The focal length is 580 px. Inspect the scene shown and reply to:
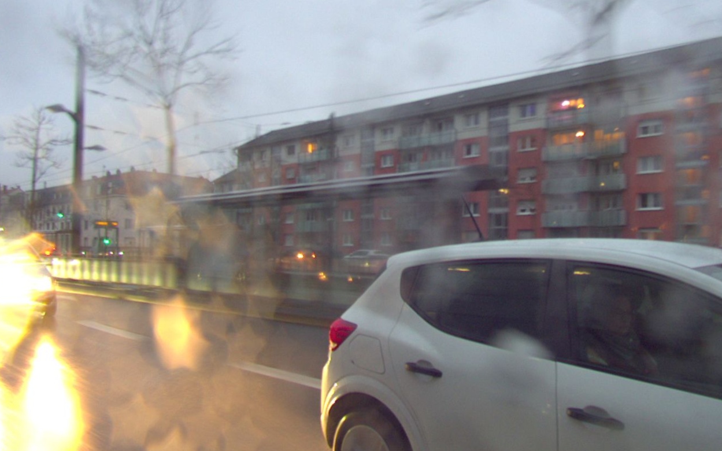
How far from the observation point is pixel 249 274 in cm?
1463

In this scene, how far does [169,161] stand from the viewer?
59.2 ft

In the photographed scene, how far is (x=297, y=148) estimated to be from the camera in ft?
228

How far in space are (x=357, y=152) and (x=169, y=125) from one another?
146 feet

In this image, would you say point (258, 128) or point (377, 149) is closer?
point (258, 128)

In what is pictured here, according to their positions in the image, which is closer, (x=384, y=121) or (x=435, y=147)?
(x=435, y=147)

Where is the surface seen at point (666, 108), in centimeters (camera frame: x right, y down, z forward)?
(2190, -817, 3943)

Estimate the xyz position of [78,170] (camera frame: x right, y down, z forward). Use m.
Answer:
(-9.89, -1.87, 21.56)

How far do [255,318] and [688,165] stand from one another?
121ft

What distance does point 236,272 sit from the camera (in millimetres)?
14773

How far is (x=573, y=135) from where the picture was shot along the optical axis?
4583 cm

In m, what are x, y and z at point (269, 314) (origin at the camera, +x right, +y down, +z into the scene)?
(-1.80, 1.72, 11.68)

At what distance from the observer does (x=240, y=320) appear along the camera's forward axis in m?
11.5

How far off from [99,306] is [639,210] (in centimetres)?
3725

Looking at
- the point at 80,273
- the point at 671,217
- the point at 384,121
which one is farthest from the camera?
the point at 384,121

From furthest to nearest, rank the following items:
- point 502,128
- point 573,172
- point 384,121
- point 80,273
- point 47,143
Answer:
point 384,121, point 502,128, point 573,172, point 47,143, point 80,273

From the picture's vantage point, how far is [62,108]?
21.3m

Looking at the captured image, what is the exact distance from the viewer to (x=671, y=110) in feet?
129

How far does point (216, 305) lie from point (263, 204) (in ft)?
12.1

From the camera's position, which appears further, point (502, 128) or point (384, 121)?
point (384, 121)

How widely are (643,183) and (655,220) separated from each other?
2735 mm

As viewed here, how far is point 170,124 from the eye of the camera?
714 inches

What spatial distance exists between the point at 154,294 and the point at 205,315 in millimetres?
4579
